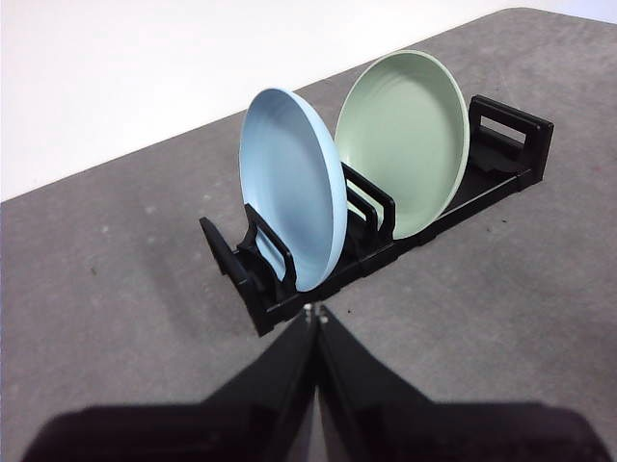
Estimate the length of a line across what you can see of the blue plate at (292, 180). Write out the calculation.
Physical span ≈ 18.7 cm
Edges: (271, 89), (316, 286)
Apparent span = √((316 - 271)² + (286 - 89)²) = 202 px
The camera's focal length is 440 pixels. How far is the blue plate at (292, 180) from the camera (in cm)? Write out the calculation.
Distance from the camera = focal length · physical span / apparent span = 440 · 18.7 / 202 = 40.7 cm
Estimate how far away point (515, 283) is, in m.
0.432
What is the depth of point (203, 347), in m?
0.435
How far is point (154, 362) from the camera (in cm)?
43.0
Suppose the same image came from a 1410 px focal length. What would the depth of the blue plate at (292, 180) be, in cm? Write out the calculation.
Distance from the camera = focal length · physical span / apparent span = 1410 · 18.7 / 202 = 130.5 cm
